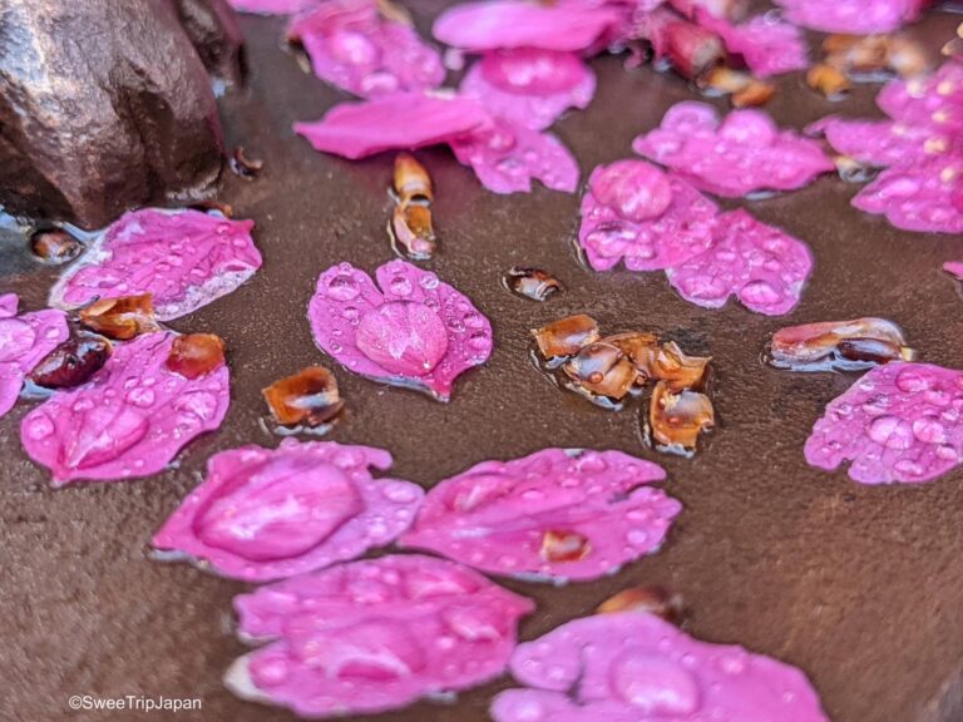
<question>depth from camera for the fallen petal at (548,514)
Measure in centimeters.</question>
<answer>8.2 cm.</answer>
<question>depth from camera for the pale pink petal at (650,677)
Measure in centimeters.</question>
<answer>7.5 cm.</answer>
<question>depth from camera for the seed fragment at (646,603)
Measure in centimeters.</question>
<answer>7.9 cm.</answer>
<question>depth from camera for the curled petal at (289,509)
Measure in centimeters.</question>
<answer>8.2 cm.</answer>
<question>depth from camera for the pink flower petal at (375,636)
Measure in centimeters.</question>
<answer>7.6 cm.</answer>
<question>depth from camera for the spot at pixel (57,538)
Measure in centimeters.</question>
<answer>8.3 cm.</answer>
